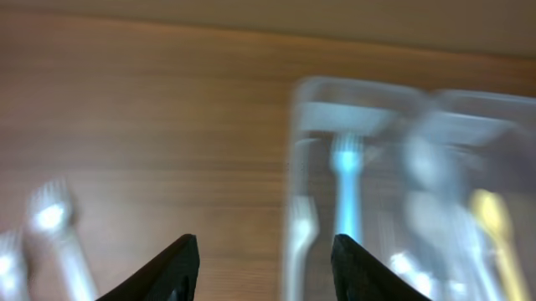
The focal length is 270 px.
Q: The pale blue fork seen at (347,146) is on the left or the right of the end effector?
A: From what I can see, right.
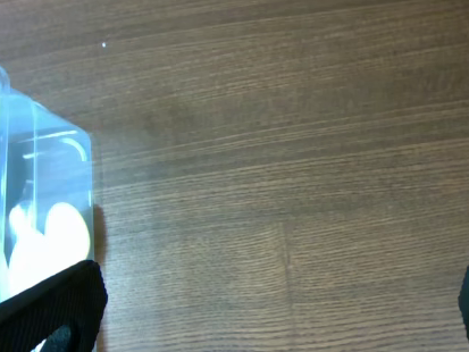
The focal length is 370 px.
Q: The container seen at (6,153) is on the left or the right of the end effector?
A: From what I can see, left.
